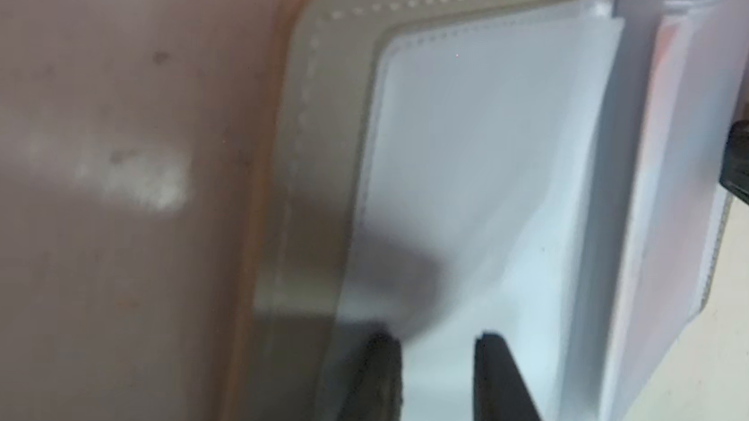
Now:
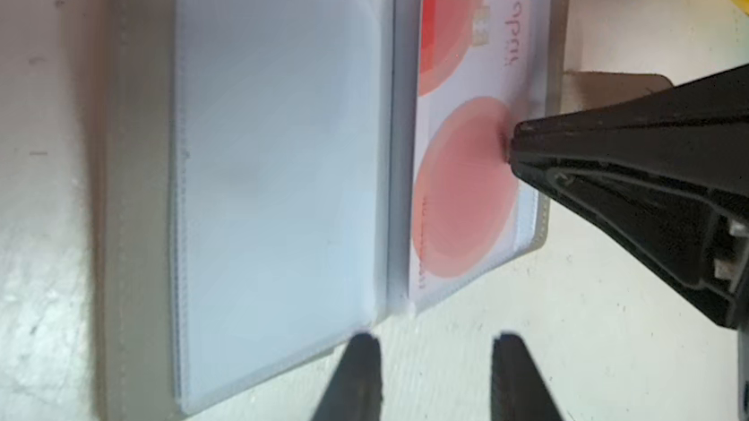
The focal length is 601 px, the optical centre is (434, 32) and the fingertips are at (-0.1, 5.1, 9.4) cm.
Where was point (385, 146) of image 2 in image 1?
[583, 219]
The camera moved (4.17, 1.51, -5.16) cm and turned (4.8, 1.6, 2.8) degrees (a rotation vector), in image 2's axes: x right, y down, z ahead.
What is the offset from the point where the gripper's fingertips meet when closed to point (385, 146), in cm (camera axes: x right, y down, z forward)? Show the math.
In image 1: (583, 219)
Lens distortion: small
Corrected for the turn = (583, 219) rotated by (-4.8, -1.6, -2.8) degrees = (580, 267)
Parallax in x = 580 − 385 = 195 px
Pixels from centre = 580 − 434 = 146 px
Depth = (focal length × move right − pixels from centre × move ahead) ÷ parallax = (601 × 4.17 − 146 × (-5.16)) ÷ 195 = (2506.17 − (-753.36)) ÷ 195 = 3259.53 ÷ 195 = 16.7 cm
Right of the camera ≈ -1.3 cm
Down from the camera ≈ 3.0 cm
Offset = (right, down, depth) − fingertips = (-1.3, 3.0, 16.7) − (-0.1, 5.1, 9.4) = (-1.2, -2.1, 7.3) cm
If I closed now, would that point be between the fingertips? no
